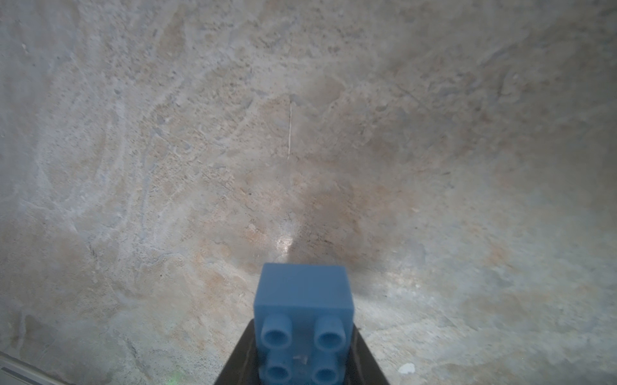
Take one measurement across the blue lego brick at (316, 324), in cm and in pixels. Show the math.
Actual span: about 3.4 cm
Edge pixels: (254, 324), (353, 324)
Span in pixels = 353 - 254 = 99 px
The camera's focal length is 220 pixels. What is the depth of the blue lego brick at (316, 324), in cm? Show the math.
Distance from the camera = focal length * actual span / span in pixels = 220 * 3.4 / 99 = 7.6 cm
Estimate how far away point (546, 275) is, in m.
0.10
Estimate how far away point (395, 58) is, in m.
0.09
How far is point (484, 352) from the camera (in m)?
0.11
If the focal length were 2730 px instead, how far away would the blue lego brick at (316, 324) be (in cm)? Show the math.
Distance from the camera = focal length * actual span / span in pixels = 2730 * 3.4 / 99 = 93.8 cm
